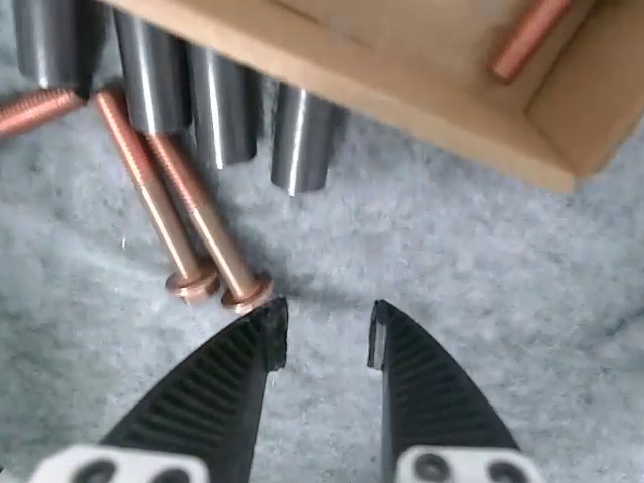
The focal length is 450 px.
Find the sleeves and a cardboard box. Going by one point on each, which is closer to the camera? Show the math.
Sleeves: at (221, 100), depth ≈ 12.8 cm
Cardboard box: at (401, 111), depth ≈ 10.2 cm
Comparison: 10.2 < 12.8
Closer to the camera: cardboard box
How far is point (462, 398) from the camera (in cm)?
9.2
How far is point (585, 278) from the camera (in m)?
0.178
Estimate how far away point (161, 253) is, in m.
0.171
